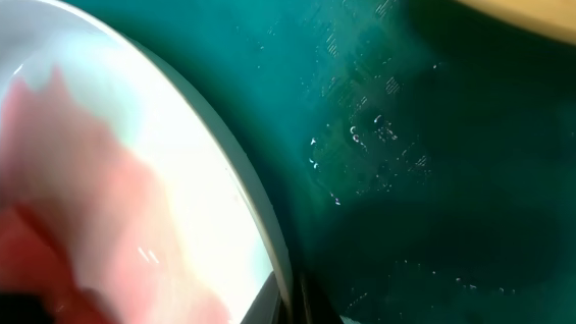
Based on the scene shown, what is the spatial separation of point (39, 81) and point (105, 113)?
0.041m

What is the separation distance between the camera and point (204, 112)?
3.90 inches

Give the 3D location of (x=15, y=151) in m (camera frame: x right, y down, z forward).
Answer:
(-0.126, -0.005, 0.153)

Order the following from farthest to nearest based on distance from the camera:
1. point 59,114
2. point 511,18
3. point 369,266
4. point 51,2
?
point 59,114 > point 51,2 > point 369,266 > point 511,18

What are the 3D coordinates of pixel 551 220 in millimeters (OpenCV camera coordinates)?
(55, 12, 68)

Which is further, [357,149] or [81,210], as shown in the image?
[81,210]

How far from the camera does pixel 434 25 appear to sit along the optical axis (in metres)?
0.071

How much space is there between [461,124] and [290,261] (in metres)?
0.058

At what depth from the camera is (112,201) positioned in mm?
127

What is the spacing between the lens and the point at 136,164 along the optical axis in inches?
4.65

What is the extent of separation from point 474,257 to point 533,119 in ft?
0.108

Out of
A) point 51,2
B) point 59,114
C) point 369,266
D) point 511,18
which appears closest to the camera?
point 511,18

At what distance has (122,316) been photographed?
0.446 ft

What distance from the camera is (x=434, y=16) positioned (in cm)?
7.0

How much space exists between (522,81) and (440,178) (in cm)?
2.5

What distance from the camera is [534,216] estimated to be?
0.226ft

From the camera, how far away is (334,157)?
0.086 metres

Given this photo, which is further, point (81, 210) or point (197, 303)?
point (81, 210)

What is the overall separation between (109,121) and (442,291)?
11.9 centimetres

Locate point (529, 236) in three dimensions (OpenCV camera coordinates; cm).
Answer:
(5.2, 1.6, 7.0)

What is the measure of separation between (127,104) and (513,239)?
0.119 m

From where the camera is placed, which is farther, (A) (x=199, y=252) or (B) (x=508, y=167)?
(A) (x=199, y=252)

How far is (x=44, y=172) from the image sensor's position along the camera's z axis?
0.145m
